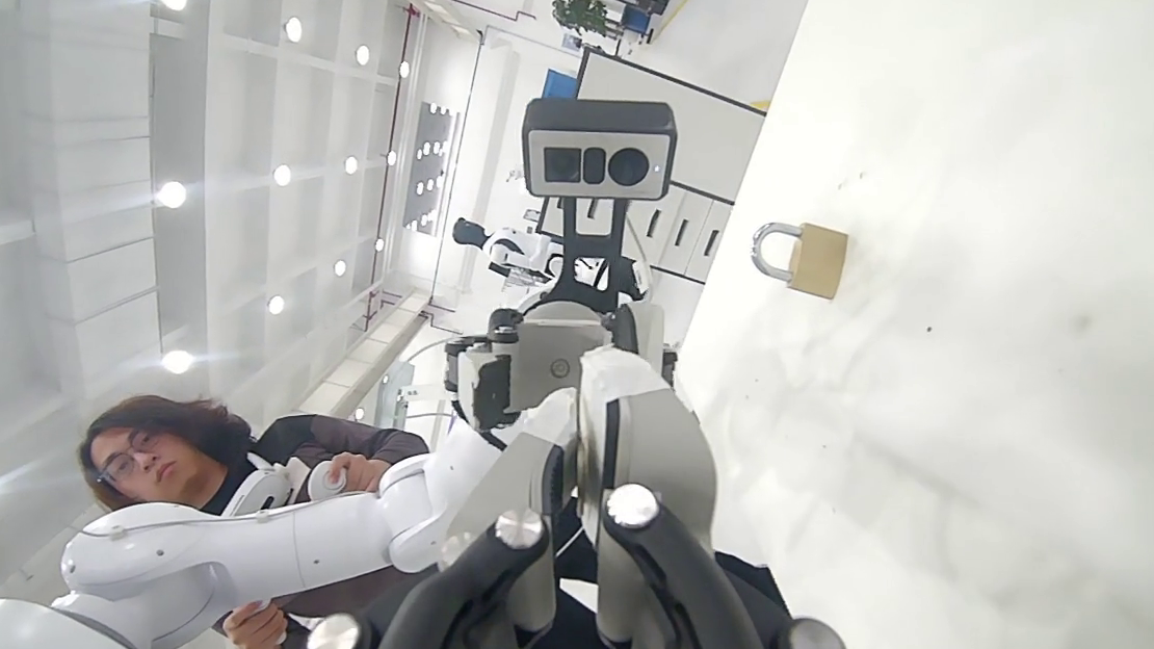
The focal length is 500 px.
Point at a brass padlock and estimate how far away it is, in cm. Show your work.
Position in the image: (819, 250)
Opposite edges: (789, 285), (807, 222)
Apparent span = √((807 − 789)² + (285 − 222)²) = 66 px
Real span ≈ 4.3 cm
Distance = focal length × real span / apparent span = 500 × 4.3 / 66 = 32.6 cm
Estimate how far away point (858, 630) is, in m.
0.245
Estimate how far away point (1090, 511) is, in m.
0.156
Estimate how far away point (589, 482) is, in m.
0.114
